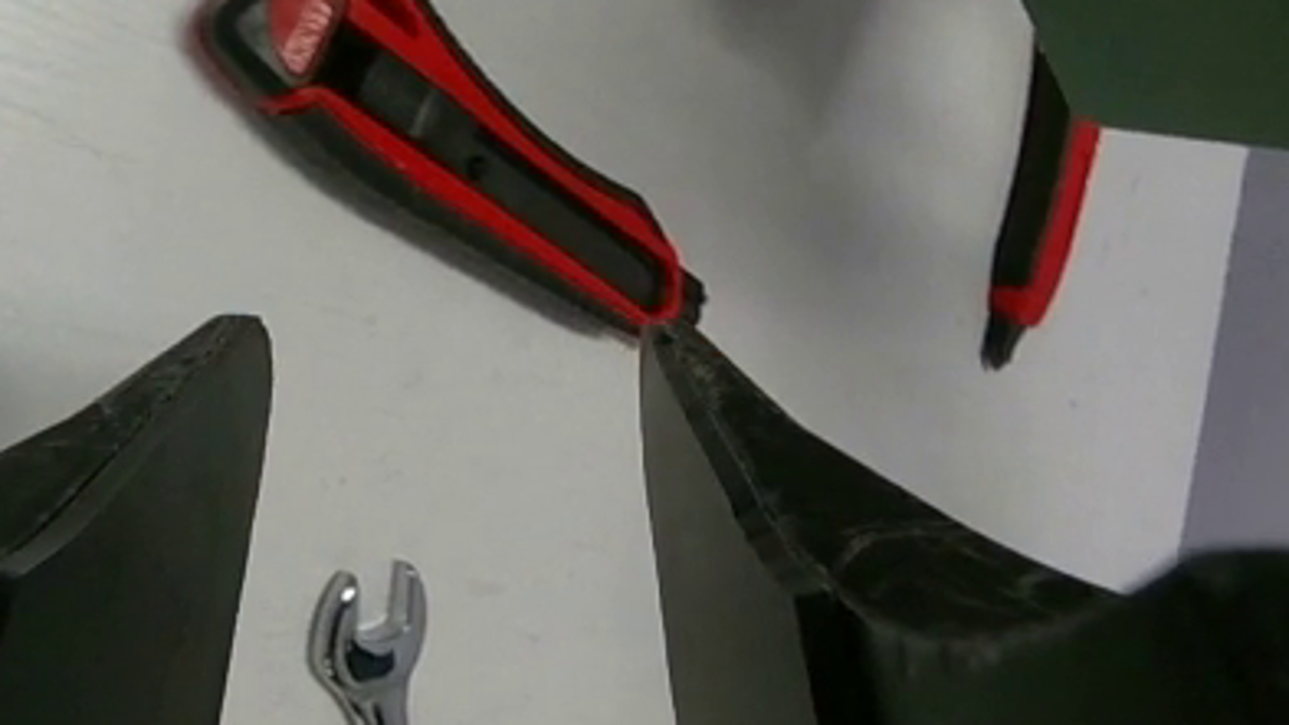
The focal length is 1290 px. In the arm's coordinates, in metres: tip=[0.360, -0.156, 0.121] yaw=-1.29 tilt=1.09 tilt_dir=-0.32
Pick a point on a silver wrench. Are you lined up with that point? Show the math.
Silver wrench: at (365, 667)
Where the gripper would land, going straight down: (21, 276)
Error right in the image ≈ 0.076 m
Error up in the image ≈ -0.093 m
Image right, in the arm's axes = (cos(yaw), sin(yaw)) = (cos(-1.29), sin(-1.29)) = (0.277, -0.961)
Image up, in the arm's axes = (-sin(yaw), cos(yaw)) = (0.961, 0.277)
Move = error right * image right + error up * image up = 0.076 * (0.277, -0.961) + (-0.093) * (0.961, 0.277) = (-0.068, -0.099) m
New position = tip + move = (0.360, -0.156) + (-0.068, -0.099) = (0.292, -0.255) m
Distance to move = sqrt((-0.068)^2 + (-0.099)^2) = 0.120 m
Lined up (within 0.02 m)? 0.120 >= 0.02, so no
